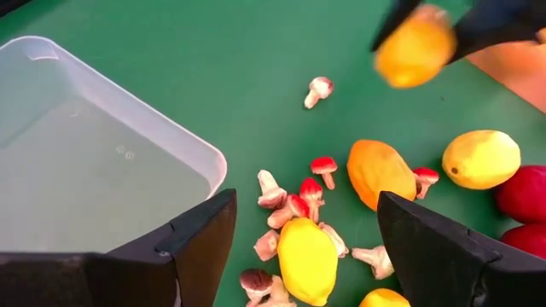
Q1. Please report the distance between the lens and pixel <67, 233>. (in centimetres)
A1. 21.9

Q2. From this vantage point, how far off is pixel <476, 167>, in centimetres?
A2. 28.5

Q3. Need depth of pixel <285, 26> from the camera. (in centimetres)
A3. 35.2

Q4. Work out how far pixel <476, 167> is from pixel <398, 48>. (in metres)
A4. 0.164

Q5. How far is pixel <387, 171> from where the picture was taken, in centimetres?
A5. 25.6

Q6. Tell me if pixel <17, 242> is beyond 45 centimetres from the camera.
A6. No

